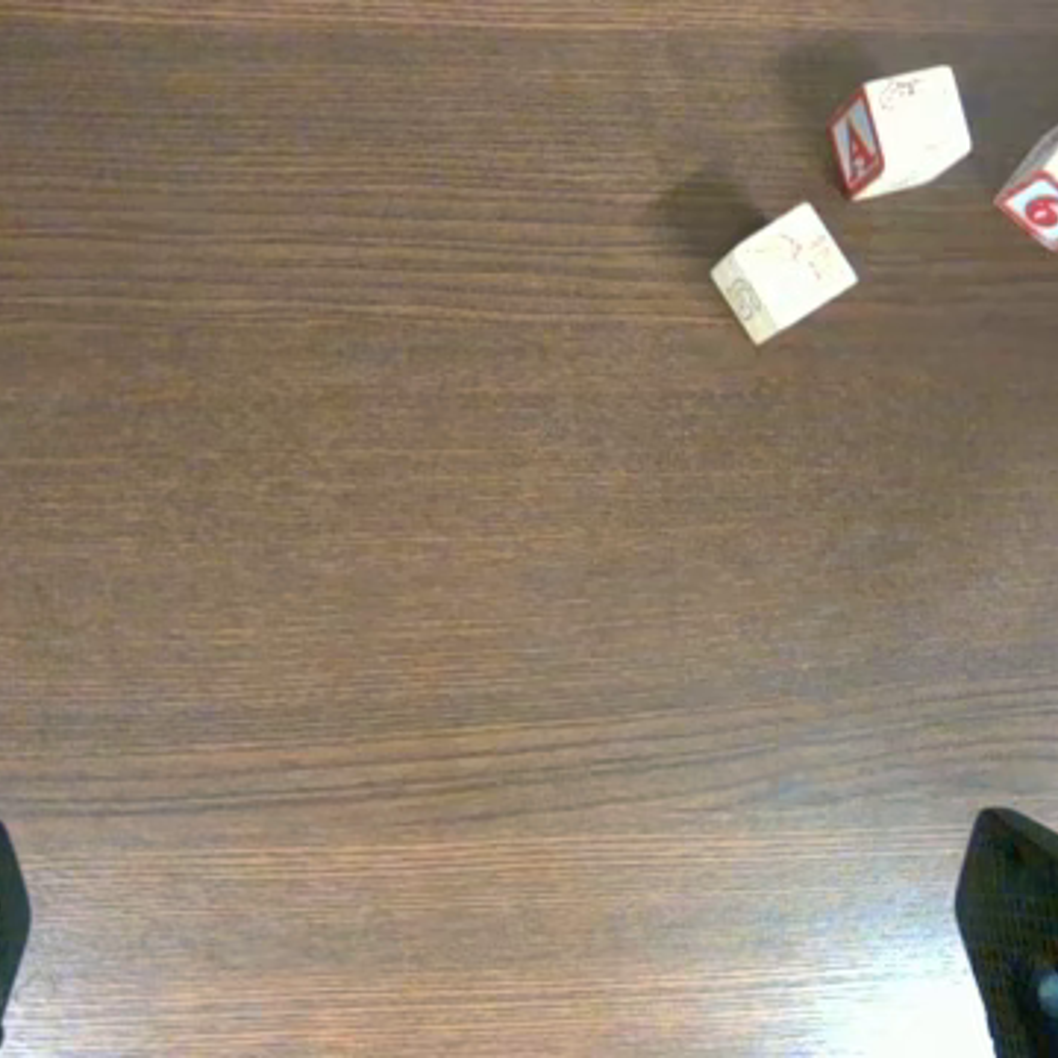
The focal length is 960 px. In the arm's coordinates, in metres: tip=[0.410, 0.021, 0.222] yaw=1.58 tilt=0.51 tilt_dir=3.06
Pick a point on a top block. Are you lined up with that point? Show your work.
Top block: pixel (897, 130)
Spot straight below the gripper: (461, 668)
Offset right in the picture: about 0.140 m
Offset up in the picture: about 0.178 m
Picture right, in the arm's axes = (cos(yaw), sin(yaw)) = (cos(1.58), sin(1.58)) = (-0.009, 1.000)
Picture up, in the arm's axes = (-sin(yaw), cos(yaw)) = (-1.000, -0.009)
Move = offset right * picture right + offset up * picture up = 0.140 * (-0.009, 1.000) + 0.178 * (-1.000, -0.009) = (-0.179, 0.138) m
Target = tip + move = (0.410, 0.021) + (-0.179, 0.138) = (0.231, 0.159) m
Length of the move = sqrt((-0.179)^2 + 0.138^2) = 0.226 m
Lined up (within 0.02 m)? 0.226 >= 0.02, so no
